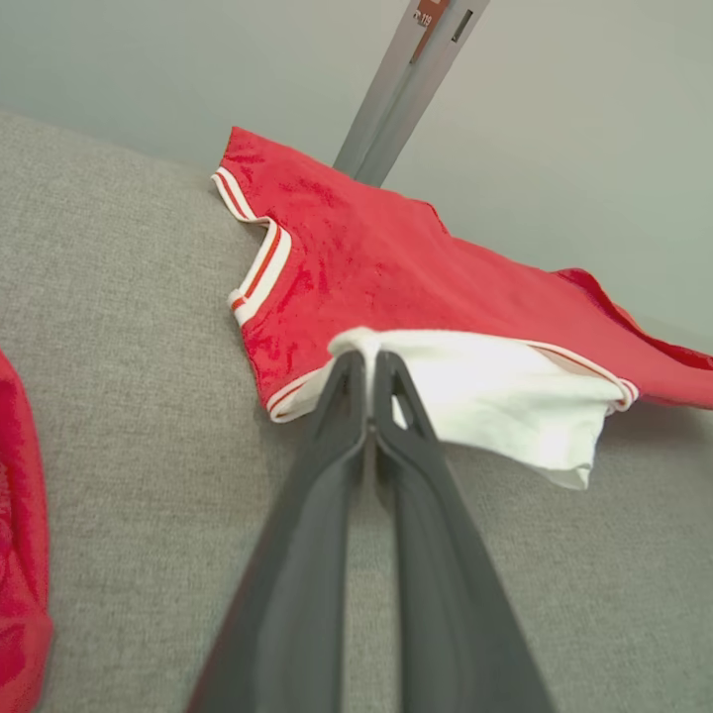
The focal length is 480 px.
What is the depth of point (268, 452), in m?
0.206
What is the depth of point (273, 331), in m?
0.242
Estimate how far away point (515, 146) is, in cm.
67.0
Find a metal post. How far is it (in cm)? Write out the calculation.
Location: (400, 88)
Edges: (380, 65), (433, 97)
Apparent span = sqrt((433 - 380)^2 + (97 - 65)^2) = 62 px
Physical span ≈ 7.8 cm
Distance = focal length * physical span / apparent span = 480 * 7.8 / 62 = 60.4 cm
